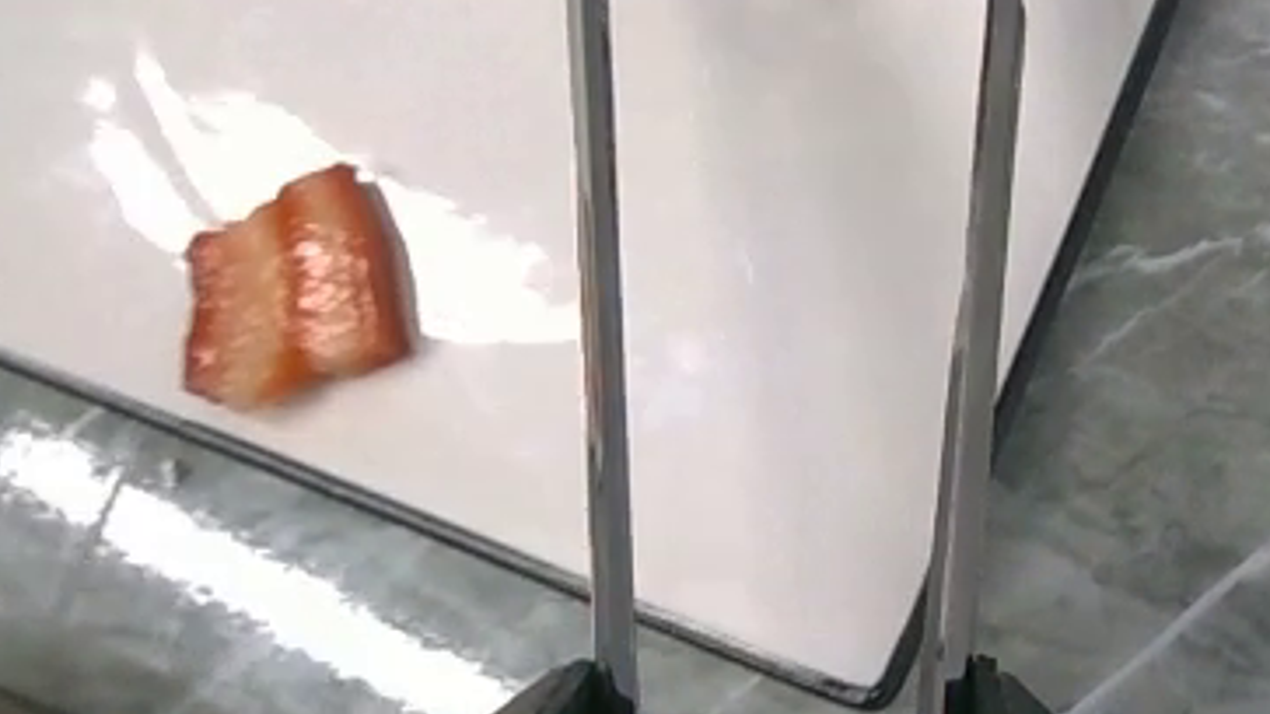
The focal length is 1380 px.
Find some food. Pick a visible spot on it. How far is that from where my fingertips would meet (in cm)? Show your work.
Where the fingertips would meet: pixel (778, 699), depth ≈ 14.9 cm
Food: pixel (299, 288), depth ≈ 22.7 cm
Forward = object depth − fingertip depth = 22.7 − 14.9 = 7.8 cm
Right of the fingertips ≈ -8.2 cm
Down from the fingertips ≈ -5.8 cm
Total distance = √(forward² + right² + down²) = √(7.8² + (-8.2)² + (-5.8)²) = 12.7 cm
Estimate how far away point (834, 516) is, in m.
0.223
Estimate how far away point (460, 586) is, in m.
0.250
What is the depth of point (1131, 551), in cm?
24.0
